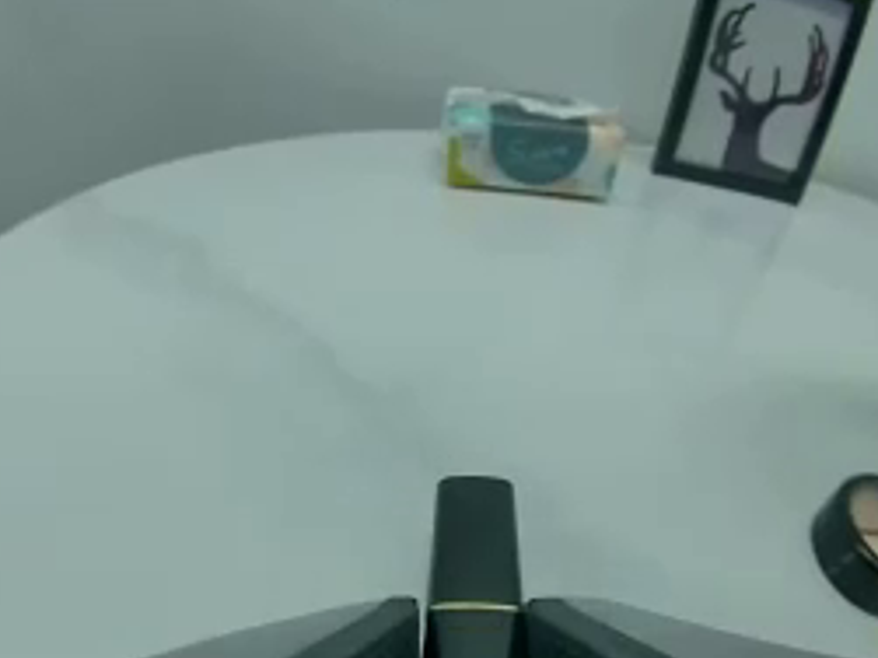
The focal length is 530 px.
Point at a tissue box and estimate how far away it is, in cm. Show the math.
Location: (505, 138)
Edge pixels: (529, 190), (537, 96)
Span in pixels = sqrt((537 - 529)^2 + (190 - 96)^2) = 94 px
Physical span ≈ 6.4 cm
Depth = focal length * physical span / span in pixels = 530 * 6.4 / 94 = 36.1 cm
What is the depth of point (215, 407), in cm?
18.0
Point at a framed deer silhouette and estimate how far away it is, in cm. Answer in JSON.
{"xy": [771, 33], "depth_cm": 36.6}
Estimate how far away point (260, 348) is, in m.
0.21
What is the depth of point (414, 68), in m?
0.49
